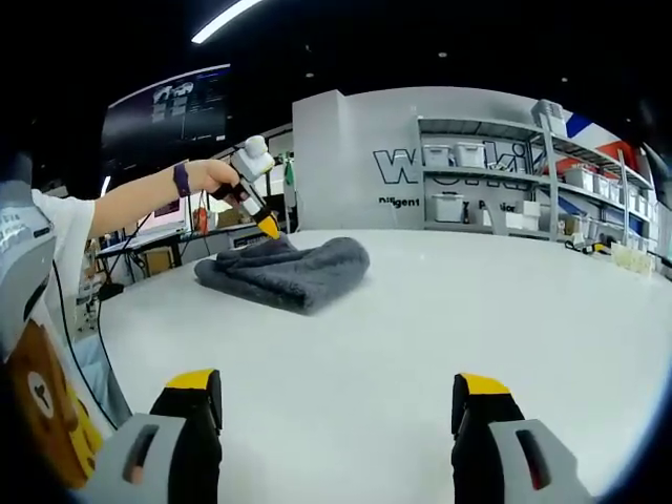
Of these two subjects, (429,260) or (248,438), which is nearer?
(248,438)

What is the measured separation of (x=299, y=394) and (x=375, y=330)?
11.5cm

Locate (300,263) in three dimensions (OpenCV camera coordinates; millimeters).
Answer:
(-62, -10, 365)

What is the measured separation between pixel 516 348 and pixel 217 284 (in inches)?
19.06

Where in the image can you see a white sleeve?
(72, 228)

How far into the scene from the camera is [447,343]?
194 millimetres

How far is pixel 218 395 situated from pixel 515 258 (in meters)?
0.661

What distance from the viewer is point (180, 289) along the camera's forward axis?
16.27 inches

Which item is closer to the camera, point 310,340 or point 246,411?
point 246,411

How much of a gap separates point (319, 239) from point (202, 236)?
1.544m

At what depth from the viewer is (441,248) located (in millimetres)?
615

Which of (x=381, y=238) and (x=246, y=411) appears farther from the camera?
(x=381, y=238)

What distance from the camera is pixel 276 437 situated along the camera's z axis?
0.110 metres

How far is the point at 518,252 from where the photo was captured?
519 mm

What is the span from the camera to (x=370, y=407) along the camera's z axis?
13.4cm

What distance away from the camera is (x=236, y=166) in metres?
0.352

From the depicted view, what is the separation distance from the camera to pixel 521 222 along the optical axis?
171.8cm

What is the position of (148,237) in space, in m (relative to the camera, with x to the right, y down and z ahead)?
(-0.586, -0.096, 0.493)
